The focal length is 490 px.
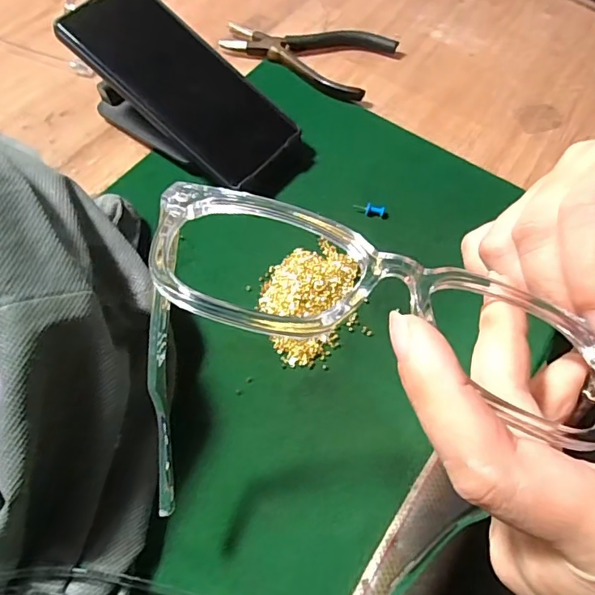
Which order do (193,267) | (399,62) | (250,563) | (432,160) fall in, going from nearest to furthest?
1. (250,563)
2. (193,267)
3. (432,160)
4. (399,62)

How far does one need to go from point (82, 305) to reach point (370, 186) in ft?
0.74

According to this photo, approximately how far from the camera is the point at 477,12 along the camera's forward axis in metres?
0.46

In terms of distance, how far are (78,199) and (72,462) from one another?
0.472ft

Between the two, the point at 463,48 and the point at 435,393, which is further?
the point at 463,48

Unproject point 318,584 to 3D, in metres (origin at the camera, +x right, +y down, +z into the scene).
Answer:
(0.011, 0.143, 0.247)

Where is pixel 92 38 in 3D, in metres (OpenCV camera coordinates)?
(-0.135, -0.172, 0.334)

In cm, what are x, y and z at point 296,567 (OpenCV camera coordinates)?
(0.0, 13.6, 25.0)

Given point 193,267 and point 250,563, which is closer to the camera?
point 250,563

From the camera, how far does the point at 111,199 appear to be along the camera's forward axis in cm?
32.2

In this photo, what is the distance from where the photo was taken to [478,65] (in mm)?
424

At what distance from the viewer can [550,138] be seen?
386 millimetres

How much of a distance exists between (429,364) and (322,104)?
33.1cm

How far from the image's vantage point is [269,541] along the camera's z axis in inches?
10.08

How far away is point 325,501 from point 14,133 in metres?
0.36

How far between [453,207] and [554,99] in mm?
152

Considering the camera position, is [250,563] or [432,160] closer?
[250,563]

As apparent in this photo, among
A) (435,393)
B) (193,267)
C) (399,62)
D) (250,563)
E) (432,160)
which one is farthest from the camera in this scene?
(399,62)

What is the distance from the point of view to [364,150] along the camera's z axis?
38.0 centimetres

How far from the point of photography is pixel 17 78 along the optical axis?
0.42 meters

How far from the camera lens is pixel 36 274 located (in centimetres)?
20.9

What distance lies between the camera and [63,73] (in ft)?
1.35

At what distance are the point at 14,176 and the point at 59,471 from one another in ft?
0.45
